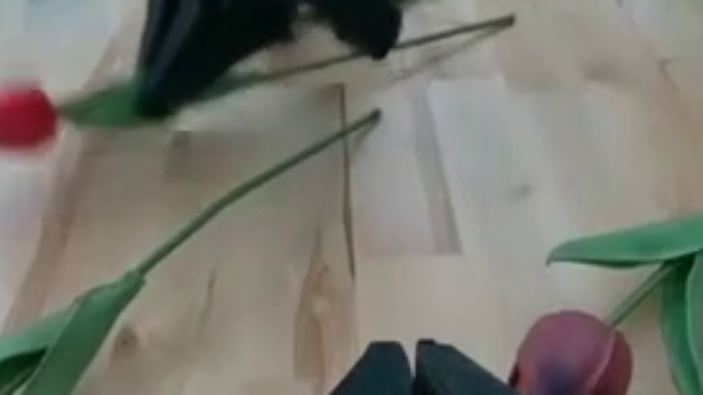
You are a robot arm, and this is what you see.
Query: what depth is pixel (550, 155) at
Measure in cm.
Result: 39.7 cm.
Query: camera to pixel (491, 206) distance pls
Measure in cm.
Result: 36.4 cm.
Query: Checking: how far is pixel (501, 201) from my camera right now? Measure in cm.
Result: 36.5 cm.
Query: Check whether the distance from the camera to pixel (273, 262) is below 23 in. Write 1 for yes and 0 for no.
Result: 1
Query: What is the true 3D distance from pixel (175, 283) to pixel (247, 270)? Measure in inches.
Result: 1.1 in.
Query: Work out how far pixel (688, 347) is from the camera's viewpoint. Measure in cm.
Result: 28.3 cm.
